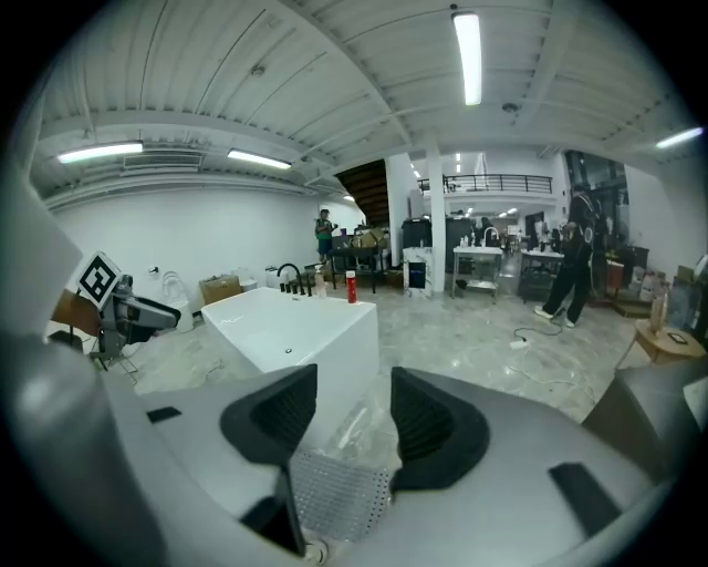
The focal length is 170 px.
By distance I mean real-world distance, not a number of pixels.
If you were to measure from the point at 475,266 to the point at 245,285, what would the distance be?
4.286 metres

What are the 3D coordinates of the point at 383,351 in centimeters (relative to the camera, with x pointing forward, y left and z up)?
(143.3, -24.9, -58.8)

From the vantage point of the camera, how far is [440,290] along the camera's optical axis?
9.061 ft

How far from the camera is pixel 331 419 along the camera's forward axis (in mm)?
723

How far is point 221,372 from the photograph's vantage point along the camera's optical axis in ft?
3.875

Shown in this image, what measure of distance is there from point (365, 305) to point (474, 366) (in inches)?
39.91

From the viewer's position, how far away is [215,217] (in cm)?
262.0

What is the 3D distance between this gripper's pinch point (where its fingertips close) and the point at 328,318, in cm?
83.0

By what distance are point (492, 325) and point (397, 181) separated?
3295 mm

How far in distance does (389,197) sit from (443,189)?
1069mm

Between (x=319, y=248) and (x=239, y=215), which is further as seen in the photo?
(x=319, y=248)

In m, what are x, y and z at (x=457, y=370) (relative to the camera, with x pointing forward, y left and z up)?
(1.078, -0.778, -0.642)

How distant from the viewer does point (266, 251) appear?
3.680 metres

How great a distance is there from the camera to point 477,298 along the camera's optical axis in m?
2.315

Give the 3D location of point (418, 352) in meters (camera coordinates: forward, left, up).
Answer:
(1.355, -0.554, -0.583)

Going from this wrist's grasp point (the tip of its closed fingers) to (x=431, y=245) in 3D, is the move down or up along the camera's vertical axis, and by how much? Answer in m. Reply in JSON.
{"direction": "up", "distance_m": 0.822}

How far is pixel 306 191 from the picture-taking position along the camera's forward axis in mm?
3985

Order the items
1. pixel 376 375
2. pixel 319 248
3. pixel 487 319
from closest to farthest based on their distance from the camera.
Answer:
1. pixel 376 375
2. pixel 487 319
3. pixel 319 248

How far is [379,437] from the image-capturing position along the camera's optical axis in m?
0.701

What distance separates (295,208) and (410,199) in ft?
10.148

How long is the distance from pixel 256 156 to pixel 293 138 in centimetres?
71.4

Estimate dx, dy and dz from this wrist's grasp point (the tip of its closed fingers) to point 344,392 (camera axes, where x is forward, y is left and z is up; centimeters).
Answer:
(70.2, 5.3, -52.0)

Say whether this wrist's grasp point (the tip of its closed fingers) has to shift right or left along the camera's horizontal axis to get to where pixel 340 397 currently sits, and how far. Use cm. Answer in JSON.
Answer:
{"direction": "left", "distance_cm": 7.5}

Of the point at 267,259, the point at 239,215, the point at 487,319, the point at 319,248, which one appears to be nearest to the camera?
the point at 487,319

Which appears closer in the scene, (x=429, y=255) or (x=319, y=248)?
(x=429, y=255)

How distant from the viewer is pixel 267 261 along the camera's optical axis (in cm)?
372.3

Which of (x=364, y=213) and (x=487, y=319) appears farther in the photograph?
(x=364, y=213)
